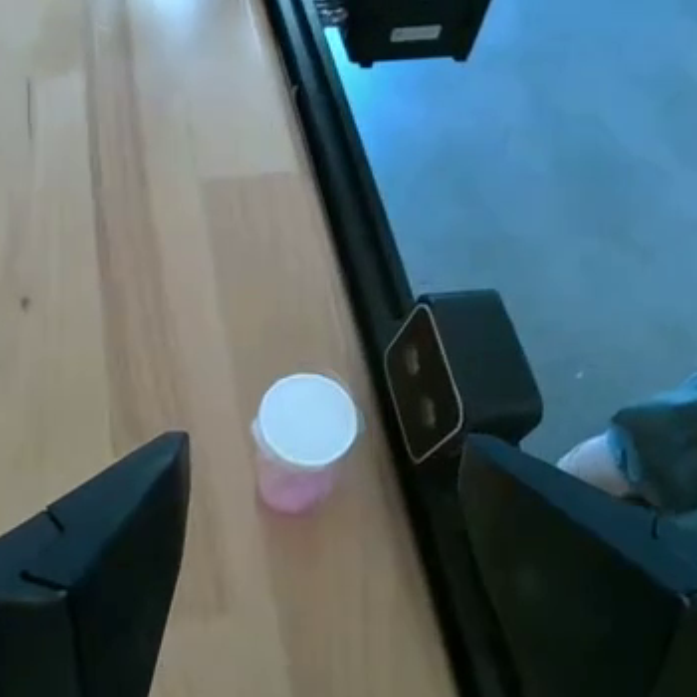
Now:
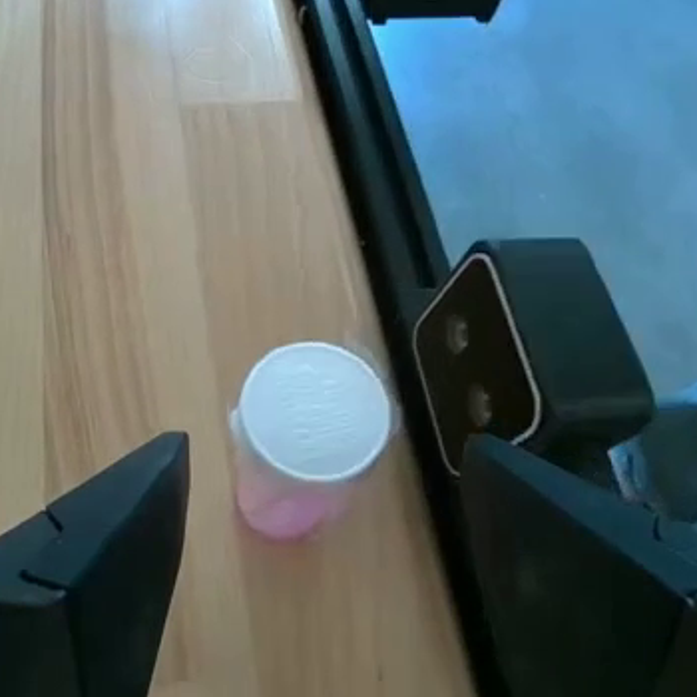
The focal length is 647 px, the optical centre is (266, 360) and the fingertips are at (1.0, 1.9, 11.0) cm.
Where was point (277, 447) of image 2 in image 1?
[283, 445]
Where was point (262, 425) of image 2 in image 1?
[272, 431]
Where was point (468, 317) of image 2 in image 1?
[418, 349]
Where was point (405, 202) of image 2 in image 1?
[380, 254]
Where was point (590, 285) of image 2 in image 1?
[501, 326]
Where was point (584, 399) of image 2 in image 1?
[492, 407]
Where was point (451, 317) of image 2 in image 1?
[407, 348]
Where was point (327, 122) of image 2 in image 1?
[320, 188]
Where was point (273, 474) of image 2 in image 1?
[282, 465]
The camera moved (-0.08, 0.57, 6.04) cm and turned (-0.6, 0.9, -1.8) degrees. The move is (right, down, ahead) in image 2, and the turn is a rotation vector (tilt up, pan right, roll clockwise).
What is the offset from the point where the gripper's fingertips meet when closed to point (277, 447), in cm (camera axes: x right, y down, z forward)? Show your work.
In image 1: (283, 445)
Lens distortion: small, but the parallax is too slight for a reliable depth
Estimated depth ≈ 11.2 cm
Right of the camera = (x - centre x) * depth / focal length = (277 - 266) * 11.2 / 647 = 0.2 cm
Down from the camera = (y - centre y) * depth / focal length = (447 - 360) * 11.2 / 647 = 1.5 cm
Offset = (right, down, depth) - fingertips = (0.2, 1.5, 11.2) - (1.0, 1.9, 11.0) = (-0.8, -0.4, 0.2) cm
Would the fingertips close on that exact spot? yes
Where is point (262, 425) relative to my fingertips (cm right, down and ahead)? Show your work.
In image 1: (272, 431)
Lens distortion: small
Corrected for the turn = (272, 431) rotated by (0.6, -0.9, 1.8) degrees = (260, 424)
Parallax in x = 260 - 262 = -2 px, too small to triangulate
Estimated depth ≈ 11.4 cm
Right of the camera = (x - centre x) * depth / focal length = (262 - 266) * 11.4 / 647 = -0.1 cm
Down from the camera = (y - centre y) * depth / focal length = (425 - 360) * 11.4 / 647 = 1.1 cm
Offset = (right, down, depth) - fingertips = (-0.1, 1.1, 11.4) - (1.0, 1.9, 11.0) = (-1.1, -0.8, 0.4) cm
Would the fingertips close on that exact spot? maybe
